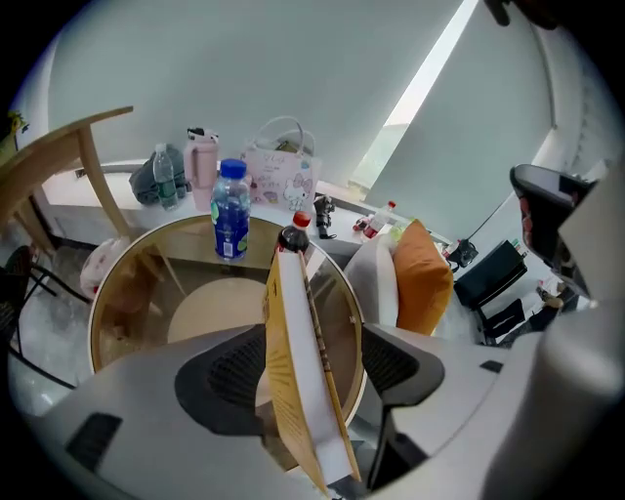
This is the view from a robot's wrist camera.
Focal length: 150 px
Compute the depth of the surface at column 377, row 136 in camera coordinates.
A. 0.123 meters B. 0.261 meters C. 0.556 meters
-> C
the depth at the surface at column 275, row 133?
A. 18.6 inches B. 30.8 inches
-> A
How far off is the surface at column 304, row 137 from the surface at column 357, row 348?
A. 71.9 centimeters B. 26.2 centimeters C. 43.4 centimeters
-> A
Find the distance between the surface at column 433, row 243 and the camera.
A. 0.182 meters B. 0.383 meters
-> B
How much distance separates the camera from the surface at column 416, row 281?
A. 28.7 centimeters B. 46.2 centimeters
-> A
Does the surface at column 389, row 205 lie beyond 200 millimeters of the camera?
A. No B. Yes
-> B
